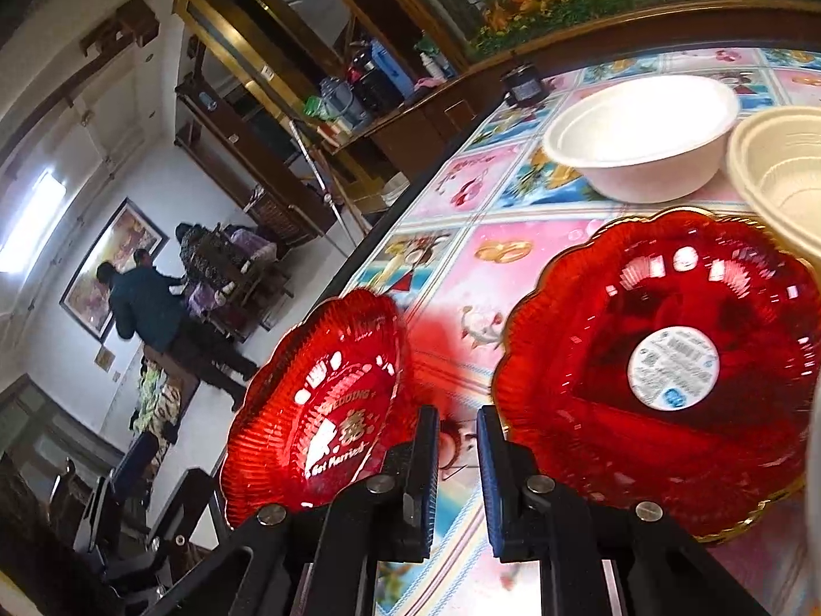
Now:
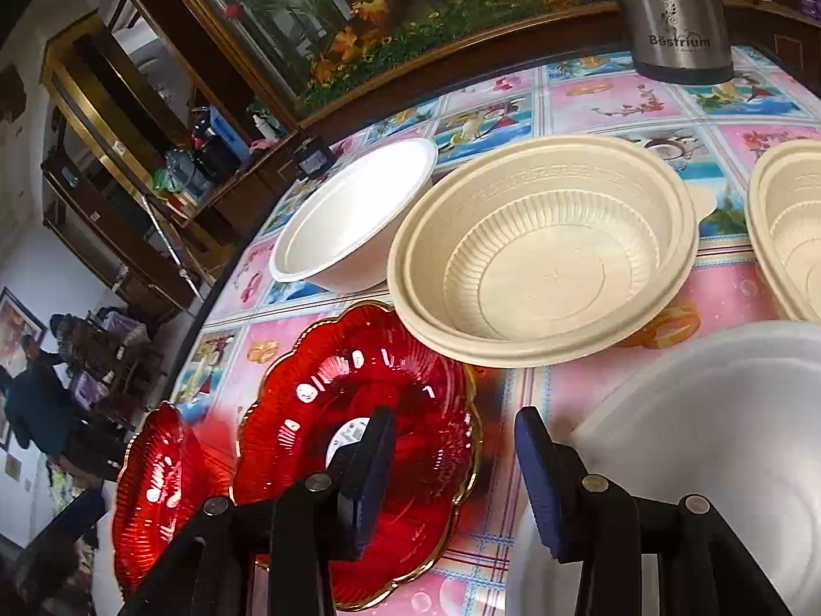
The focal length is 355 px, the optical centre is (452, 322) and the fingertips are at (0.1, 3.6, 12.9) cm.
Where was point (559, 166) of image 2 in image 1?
out of view
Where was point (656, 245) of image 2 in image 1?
out of view
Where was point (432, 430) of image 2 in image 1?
[765, 348]
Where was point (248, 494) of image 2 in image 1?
[513, 398]
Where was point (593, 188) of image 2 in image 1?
out of view
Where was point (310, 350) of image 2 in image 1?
[611, 245]
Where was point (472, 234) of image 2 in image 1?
[769, 174]
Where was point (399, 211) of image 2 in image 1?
[727, 126]
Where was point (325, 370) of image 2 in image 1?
[631, 269]
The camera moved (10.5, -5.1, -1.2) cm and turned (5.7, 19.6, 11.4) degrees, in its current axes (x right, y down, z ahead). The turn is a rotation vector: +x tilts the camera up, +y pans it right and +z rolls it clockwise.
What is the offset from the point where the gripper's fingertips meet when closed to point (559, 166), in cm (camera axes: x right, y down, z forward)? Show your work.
In image 1: out of view, so can't triangulate
Depth ~ 18.6 cm
Right of the camera ~ 6.2 cm
Down from the camera ~ -9.1 cm
From the fingertips = (right, down, depth) - fingertips = (6.2, -9.1, 18.6) - (0.1, 3.6, 12.9) = (6.1, -12.7, 5.7) cm
Between the fingers? no
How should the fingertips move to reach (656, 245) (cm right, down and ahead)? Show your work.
In image 1: out of view, so can't triangulate
Depth ~ 14.8 cm
Right of the camera ~ 9.8 cm
Down from the camera ~ -3.7 cm
From the fingertips = (right, down, depth) - fingertips = (9.8, -3.7, 14.8) - (0.1, 3.6, 12.9) = (9.7, -7.3, 1.9) cm
Between the fingers? no
